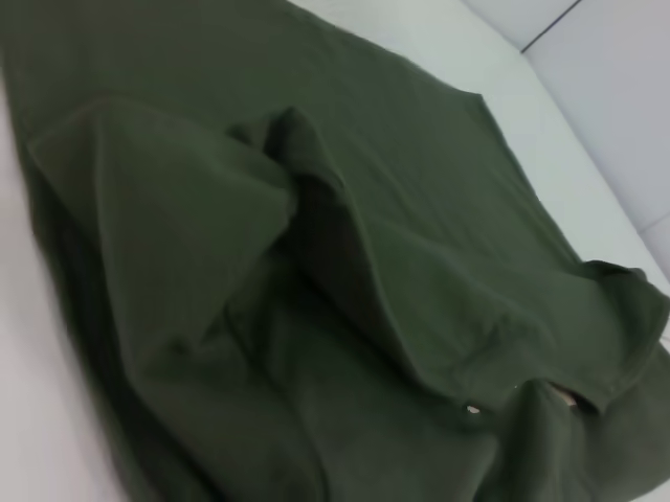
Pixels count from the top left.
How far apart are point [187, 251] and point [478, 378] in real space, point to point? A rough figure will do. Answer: around 20 centimetres
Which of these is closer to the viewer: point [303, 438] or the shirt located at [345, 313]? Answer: point [303, 438]
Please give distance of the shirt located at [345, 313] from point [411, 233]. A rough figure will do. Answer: around 13 centimetres
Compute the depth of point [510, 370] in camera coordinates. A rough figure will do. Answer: around 38 centimetres
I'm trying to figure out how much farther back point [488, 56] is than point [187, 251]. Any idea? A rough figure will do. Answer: around 67 centimetres
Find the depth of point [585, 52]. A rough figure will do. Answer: around 101 centimetres
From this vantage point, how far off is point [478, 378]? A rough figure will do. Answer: around 35 centimetres
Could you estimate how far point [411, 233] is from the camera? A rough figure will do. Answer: around 40 centimetres
